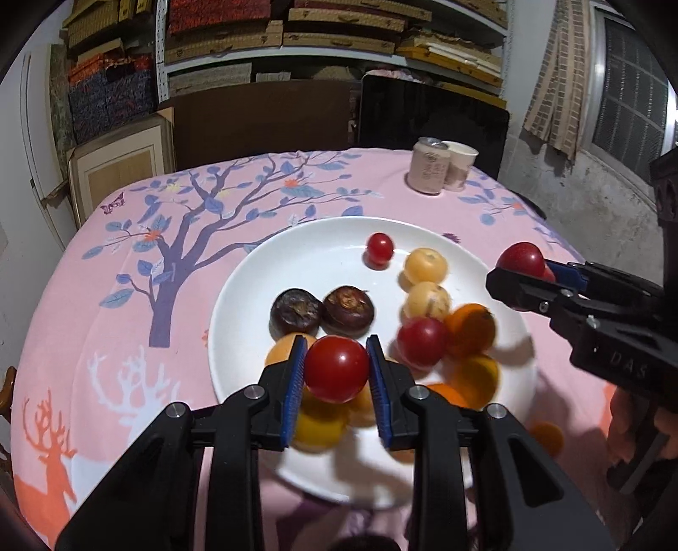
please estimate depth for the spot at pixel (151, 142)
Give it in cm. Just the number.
82.5
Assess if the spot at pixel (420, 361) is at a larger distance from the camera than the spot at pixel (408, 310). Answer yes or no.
No
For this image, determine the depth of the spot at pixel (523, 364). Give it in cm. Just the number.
16.2
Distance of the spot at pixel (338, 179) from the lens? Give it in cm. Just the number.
41.4
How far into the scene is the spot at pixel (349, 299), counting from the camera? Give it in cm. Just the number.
19.8
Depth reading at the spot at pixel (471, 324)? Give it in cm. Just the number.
17.0
